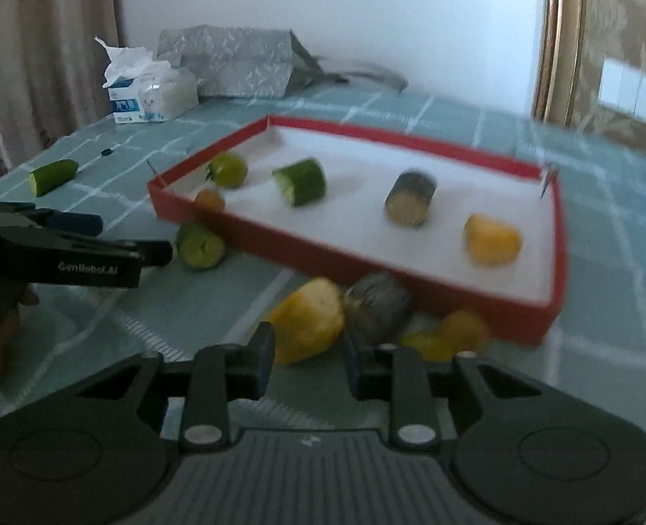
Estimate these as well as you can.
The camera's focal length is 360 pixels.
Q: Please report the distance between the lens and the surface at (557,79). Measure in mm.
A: 504 mm from the camera.
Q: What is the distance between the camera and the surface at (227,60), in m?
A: About 0.543 m from the camera.
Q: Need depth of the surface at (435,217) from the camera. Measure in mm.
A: I'd estimate 284 mm.
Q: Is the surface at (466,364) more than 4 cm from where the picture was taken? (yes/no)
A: Yes.
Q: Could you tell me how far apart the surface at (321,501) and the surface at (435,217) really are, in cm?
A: I get 26.7 cm.
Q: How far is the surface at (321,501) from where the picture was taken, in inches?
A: The surface at (321,501) sits about 1.7 in away.
